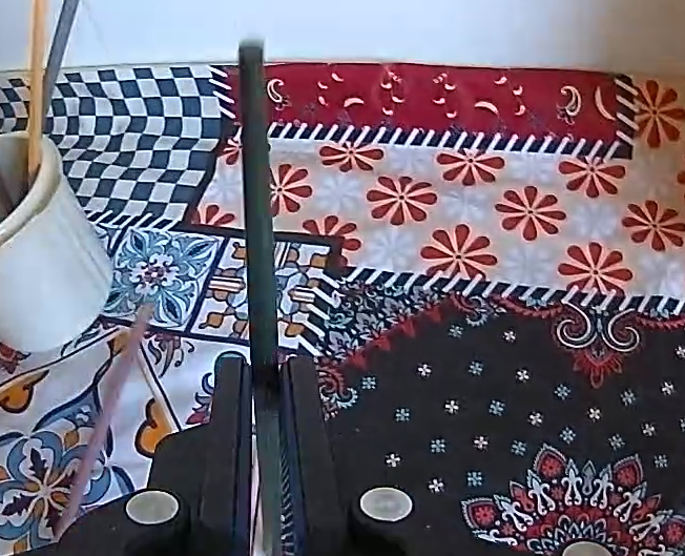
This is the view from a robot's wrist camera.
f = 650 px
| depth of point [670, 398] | 27.2 centimetres |
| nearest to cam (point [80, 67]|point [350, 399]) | Point [350, 399] |
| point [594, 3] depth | 31.2 centimetres |
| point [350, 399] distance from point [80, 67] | 31.3 centimetres |
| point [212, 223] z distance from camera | 37.5 centimetres |
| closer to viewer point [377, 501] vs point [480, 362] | Point [377, 501] |
